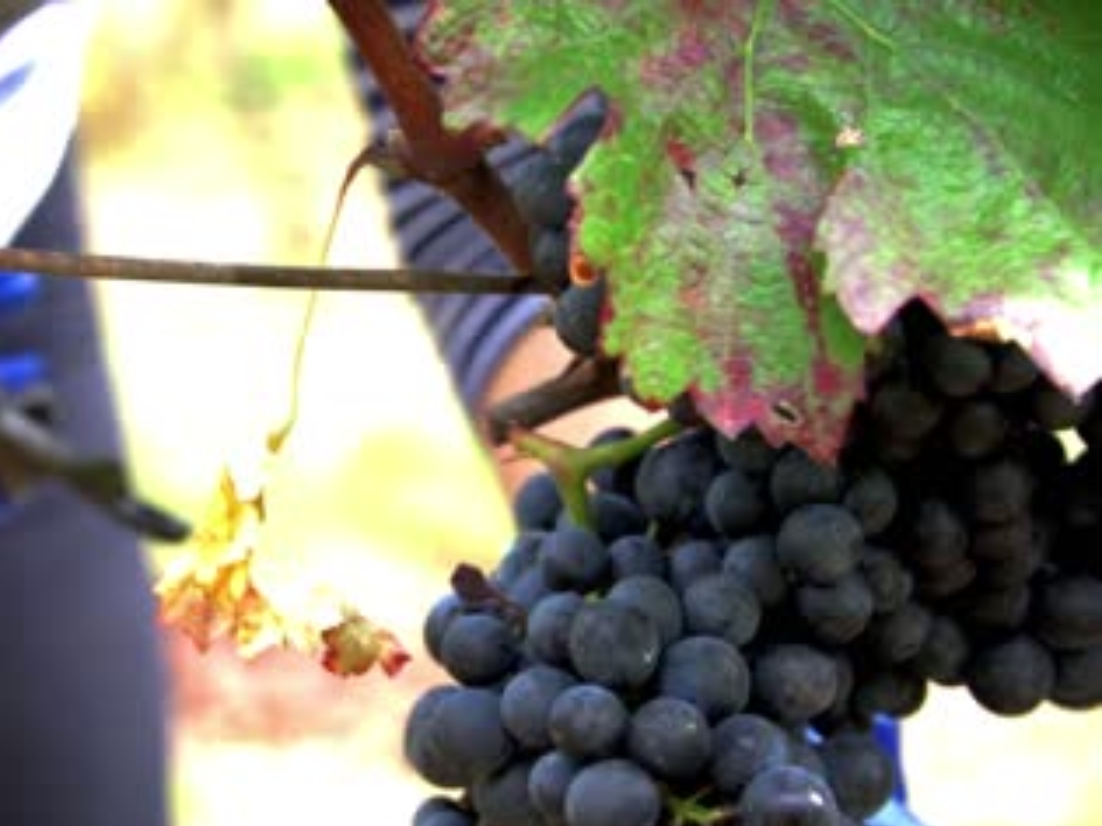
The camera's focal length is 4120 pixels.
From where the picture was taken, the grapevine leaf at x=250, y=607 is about 63.0 cm away.
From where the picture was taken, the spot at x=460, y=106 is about 58.9 cm away.
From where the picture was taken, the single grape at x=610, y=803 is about 58.5 cm away.
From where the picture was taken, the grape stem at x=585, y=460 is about 63.4 cm away.
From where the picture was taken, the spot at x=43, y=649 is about 120.9 cm away.
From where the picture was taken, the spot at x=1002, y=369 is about 60.3 cm away.
